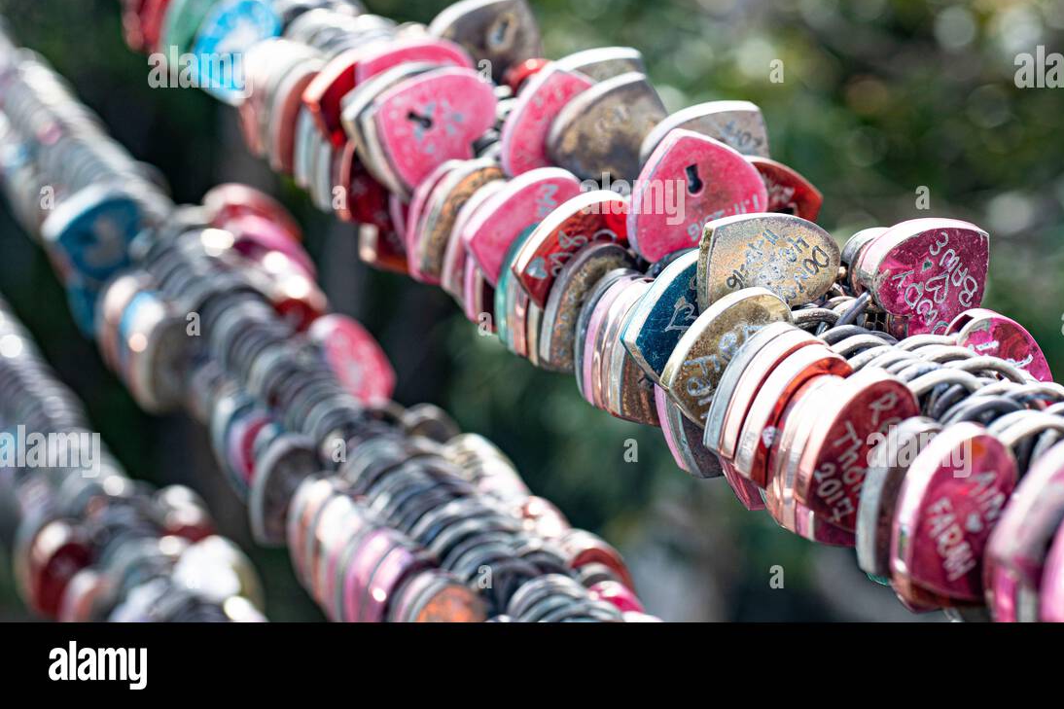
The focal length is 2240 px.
### Camera-to-blue padlock at pixel 662,314 range? Round it.
62 cm

### Please compare the spot at 779,343 and the spot at 502,199 and say which is nearer to the camera.
The spot at 779,343

### Depth reading at the pink heart-shaped padlock at pixel 951,511? Round it.
54 cm

